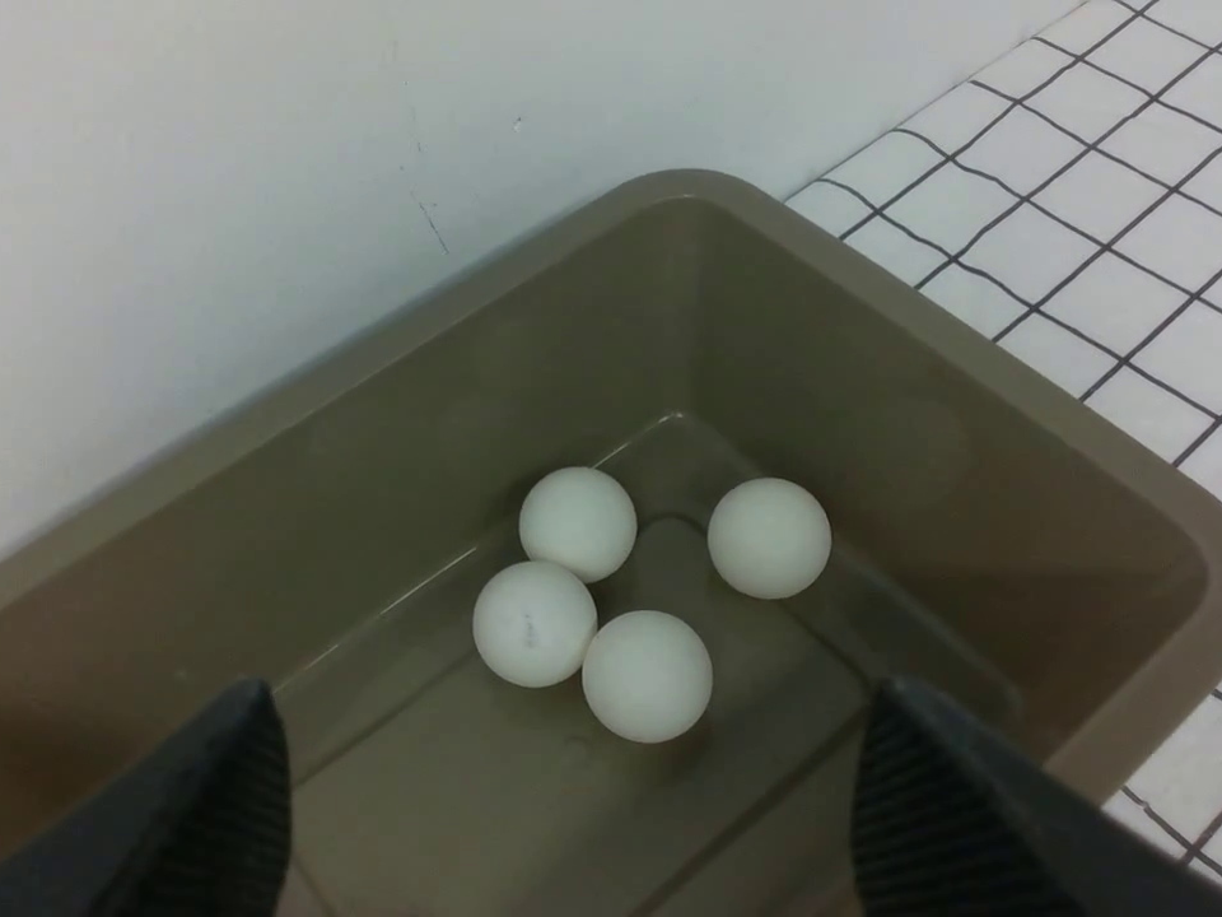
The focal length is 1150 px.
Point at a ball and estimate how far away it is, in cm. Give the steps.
Position in the image: (770, 524)
Opposite edges: (720, 575), (818, 501)
Size in pixels = √((818 − 720)² + (575 − 501)²) = 123 px
Real size ≈ 4.0 cm
Depth = focal length × real size / size in pixels = 1150 × 4.0 / 123 = 37.4 cm
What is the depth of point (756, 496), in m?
0.377
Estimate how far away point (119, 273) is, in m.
0.321
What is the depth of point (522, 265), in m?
0.369
